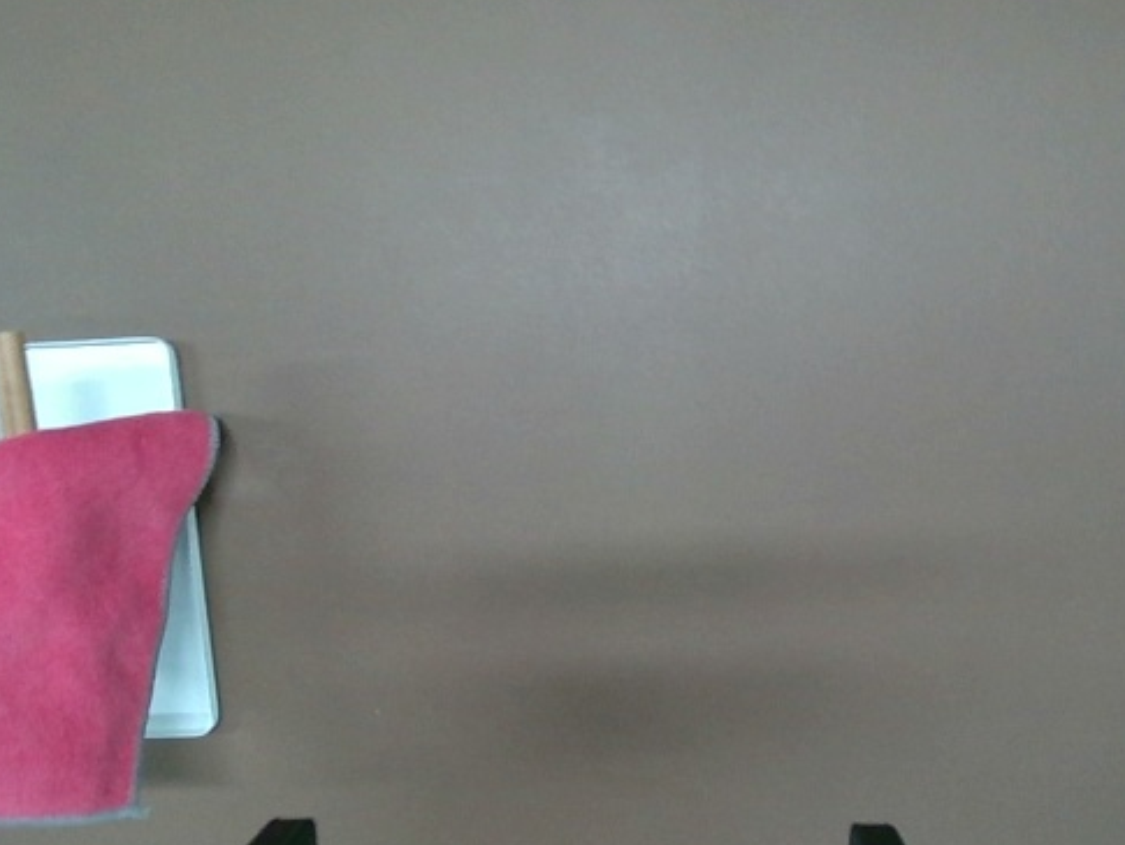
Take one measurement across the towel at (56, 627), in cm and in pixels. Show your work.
Real size ≈ 19.6 cm
Edge pixels: (56, 430), (56, 822)
Apparent size = 822 - 430 = 392 px
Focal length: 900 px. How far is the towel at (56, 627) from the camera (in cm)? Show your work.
Depth = focal length * real size / apparent size = 900 * 19.6 / 392 = 45.0 cm
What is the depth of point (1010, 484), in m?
0.52
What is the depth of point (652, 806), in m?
0.56
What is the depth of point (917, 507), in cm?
52.3
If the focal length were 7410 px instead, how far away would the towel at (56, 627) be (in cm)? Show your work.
Depth = focal length * real size / apparent size = 7410 * 19.6 / 392 = 370.5 cm
